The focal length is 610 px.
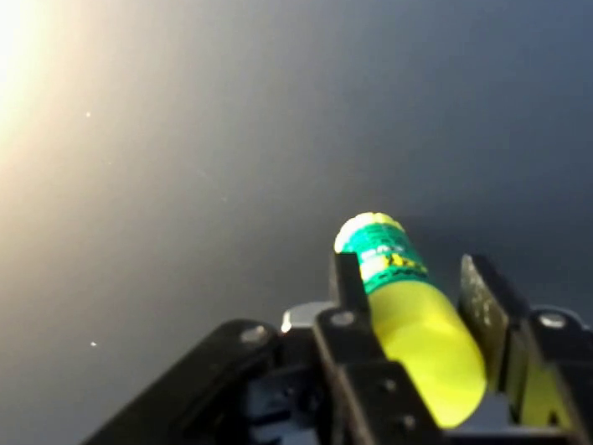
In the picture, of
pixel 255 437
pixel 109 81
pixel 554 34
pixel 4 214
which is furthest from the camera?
pixel 4 214

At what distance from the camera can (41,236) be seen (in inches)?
11.65

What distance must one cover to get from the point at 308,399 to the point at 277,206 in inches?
6.63

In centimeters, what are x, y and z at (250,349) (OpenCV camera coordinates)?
(-0.9, 2.3, 11.4)

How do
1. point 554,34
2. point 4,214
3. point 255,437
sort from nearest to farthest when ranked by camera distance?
point 255,437 < point 554,34 < point 4,214

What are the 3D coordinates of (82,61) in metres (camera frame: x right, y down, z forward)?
(-0.093, -0.070, 0.269)

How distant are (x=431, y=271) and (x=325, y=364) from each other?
181 mm

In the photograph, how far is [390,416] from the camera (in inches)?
3.52

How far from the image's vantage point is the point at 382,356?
11.3cm

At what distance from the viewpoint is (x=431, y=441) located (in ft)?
0.28

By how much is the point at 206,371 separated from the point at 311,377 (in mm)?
22

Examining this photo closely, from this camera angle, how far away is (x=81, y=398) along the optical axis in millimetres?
322

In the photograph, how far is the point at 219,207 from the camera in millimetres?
284

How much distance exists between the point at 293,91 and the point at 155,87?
61 mm

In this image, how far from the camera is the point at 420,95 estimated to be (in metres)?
0.26

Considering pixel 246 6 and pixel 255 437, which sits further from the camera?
pixel 246 6

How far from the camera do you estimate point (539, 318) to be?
0.13 metres

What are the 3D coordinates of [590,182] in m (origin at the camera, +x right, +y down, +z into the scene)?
(0.129, -0.018, 0.267)

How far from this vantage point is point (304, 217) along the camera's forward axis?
0.28m

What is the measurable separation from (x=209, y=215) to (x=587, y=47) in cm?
17.7

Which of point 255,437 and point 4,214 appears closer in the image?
point 255,437

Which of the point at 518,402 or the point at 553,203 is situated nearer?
the point at 518,402

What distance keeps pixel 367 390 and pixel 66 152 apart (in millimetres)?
227
